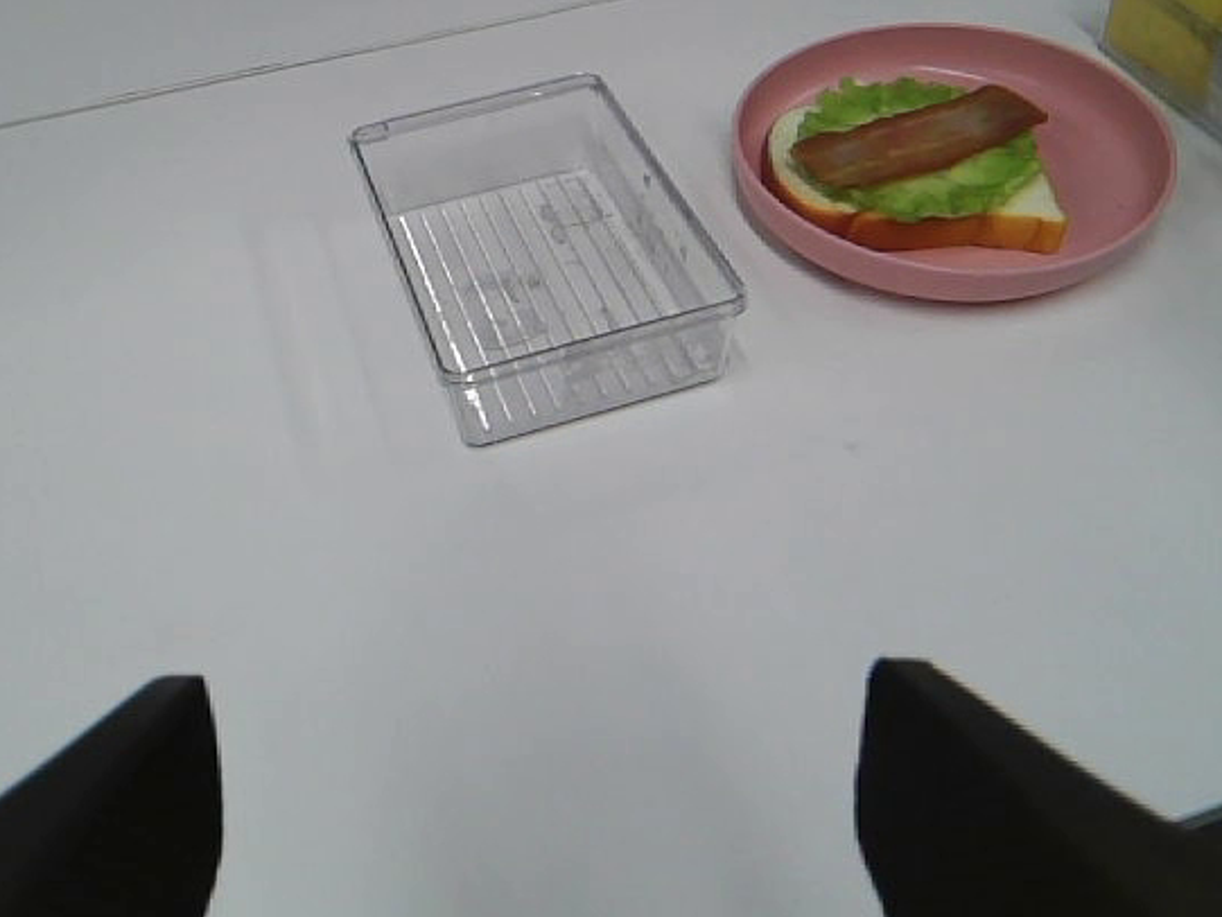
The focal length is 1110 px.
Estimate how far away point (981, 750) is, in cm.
9.6
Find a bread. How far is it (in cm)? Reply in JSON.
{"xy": [1028, 224], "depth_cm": 52.4}
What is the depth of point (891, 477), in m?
0.456
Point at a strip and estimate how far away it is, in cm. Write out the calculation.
Pixel: (920, 141)
Edge pixels: (808, 172), (1038, 106)
Apparent size = sqrt((1038 - 808)^2 + (172 - 106)^2) = 239 px
Real size: about 12.4 cm
Depth = focal length * real size / apparent size = 1110 * 12.4 / 239 = 57.6 cm
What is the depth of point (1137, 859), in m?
0.079
